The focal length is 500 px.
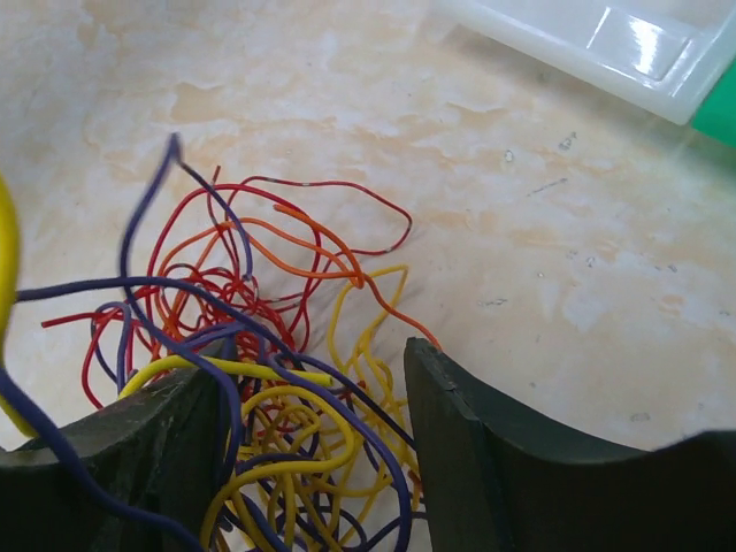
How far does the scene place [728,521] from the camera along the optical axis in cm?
3.6

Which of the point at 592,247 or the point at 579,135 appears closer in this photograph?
the point at 592,247

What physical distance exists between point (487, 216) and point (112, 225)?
179 millimetres

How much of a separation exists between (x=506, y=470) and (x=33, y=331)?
0.233m

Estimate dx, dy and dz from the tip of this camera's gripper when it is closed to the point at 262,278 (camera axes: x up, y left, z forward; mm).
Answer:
(20, 33, 66)

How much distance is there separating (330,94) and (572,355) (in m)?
0.167

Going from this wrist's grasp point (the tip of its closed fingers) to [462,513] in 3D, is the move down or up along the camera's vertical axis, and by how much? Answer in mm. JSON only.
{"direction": "down", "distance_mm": 21}

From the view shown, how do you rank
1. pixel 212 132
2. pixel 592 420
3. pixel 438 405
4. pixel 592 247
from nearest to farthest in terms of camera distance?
1. pixel 438 405
2. pixel 592 420
3. pixel 592 247
4. pixel 212 132

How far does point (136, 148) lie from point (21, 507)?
0.248 metres

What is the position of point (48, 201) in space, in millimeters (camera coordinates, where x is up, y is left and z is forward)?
(40, 170, 253)

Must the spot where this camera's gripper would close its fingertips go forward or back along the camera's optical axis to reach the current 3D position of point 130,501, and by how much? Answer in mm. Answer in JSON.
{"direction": "back", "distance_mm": 81}

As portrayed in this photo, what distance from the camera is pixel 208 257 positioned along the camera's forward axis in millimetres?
223

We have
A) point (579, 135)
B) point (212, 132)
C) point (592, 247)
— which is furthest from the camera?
point (212, 132)

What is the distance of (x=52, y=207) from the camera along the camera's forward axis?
0.824 ft

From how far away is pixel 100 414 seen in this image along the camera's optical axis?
8.5 centimetres

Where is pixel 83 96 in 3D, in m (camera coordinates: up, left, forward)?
(0.107, 0.169, 0.283)

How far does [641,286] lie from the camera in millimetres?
189

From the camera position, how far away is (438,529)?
109 mm

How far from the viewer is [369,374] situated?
0.190 m

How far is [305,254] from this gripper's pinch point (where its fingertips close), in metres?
0.076

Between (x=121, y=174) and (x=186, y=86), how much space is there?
0.062m

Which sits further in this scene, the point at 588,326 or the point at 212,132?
the point at 212,132

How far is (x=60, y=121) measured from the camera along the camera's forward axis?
27.7 cm

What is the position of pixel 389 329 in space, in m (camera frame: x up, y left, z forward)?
(-0.021, -0.008, 0.197)

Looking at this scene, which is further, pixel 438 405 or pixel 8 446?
pixel 8 446

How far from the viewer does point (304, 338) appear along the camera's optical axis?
0.200m

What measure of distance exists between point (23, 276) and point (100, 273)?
0.044 meters
